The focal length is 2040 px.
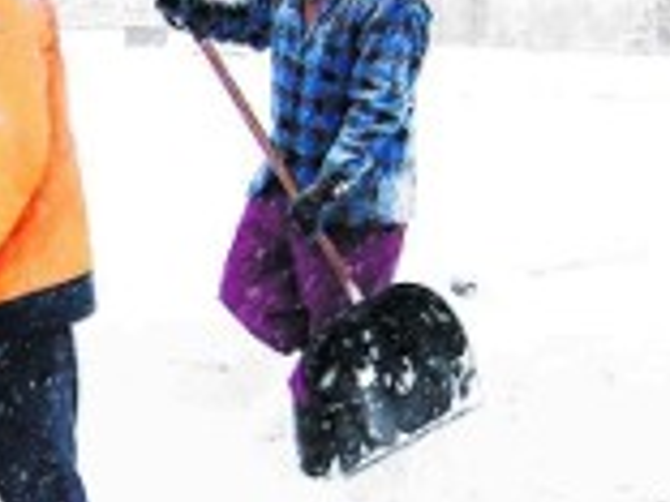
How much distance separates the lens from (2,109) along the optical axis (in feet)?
10.6

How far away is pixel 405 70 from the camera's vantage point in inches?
225

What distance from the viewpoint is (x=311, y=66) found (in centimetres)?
591

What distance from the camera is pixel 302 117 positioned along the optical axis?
5.99 metres

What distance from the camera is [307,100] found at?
5948mm

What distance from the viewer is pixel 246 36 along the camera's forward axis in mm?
6308

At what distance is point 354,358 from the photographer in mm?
5790
